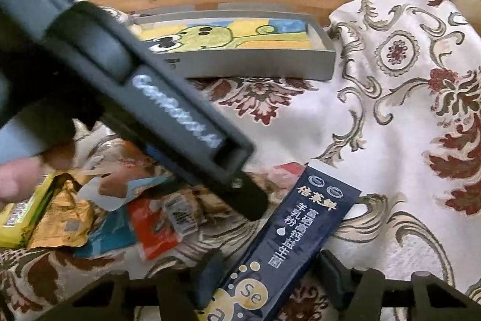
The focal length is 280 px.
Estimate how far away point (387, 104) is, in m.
0.271
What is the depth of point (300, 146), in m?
0.251
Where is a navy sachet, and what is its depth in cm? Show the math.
Position in the image: (290, 249)
Edge pixels: (256, 237), (304, 272)
Apparent span = sqrt((304 - 256)^2 + (272 - 237)^2) = 59 px
True span ≈ 2.9 cm
Distance = focal length * true span / apparent span = 280 * 2.9 / 59 = 13.8 cm
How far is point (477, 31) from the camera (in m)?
0.372
